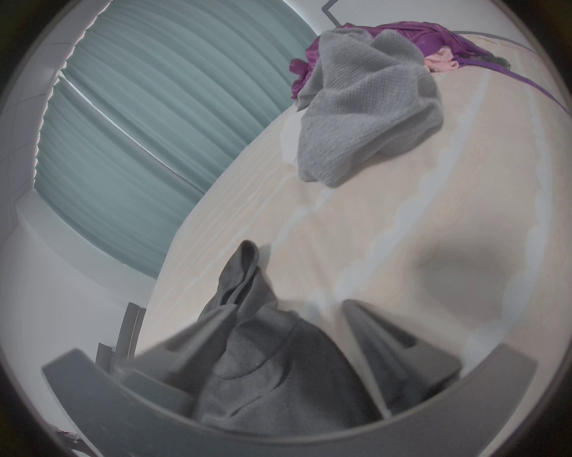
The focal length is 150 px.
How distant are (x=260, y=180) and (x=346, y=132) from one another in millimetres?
215

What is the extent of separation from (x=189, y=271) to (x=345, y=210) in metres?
0.35

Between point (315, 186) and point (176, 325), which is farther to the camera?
point (176, 325)

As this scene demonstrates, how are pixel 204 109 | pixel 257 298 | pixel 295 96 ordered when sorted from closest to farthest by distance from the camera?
pixel 257 298 → pixel 295 96 → pixel 204 109

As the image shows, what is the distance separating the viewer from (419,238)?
68mm

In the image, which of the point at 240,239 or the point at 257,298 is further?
the point at 240,239

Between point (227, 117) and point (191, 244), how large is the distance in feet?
3.63

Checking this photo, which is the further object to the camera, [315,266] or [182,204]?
[182,204]

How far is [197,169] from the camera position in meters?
1.19

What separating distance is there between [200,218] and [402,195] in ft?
2.04

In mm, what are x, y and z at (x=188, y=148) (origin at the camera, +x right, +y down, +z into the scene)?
(-809, -661, 1062)

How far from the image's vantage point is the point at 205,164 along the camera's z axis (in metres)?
1.18

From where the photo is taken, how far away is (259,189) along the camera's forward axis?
0.883 ft

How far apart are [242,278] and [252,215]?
0.404 feet

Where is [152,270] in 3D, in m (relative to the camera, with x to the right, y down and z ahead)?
(-1.887, 0.603, 1.711)

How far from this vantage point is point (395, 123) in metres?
0.08

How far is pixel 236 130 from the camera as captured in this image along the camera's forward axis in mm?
1092

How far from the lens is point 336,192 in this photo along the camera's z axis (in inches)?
5.17

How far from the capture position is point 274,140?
1.424 feet

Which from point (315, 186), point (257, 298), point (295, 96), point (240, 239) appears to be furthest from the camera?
point (295, 96)

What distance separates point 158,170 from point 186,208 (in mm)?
448

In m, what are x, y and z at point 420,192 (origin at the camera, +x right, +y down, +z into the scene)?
(0.087, -0.023, 0.079)

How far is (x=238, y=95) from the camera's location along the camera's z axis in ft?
3.07
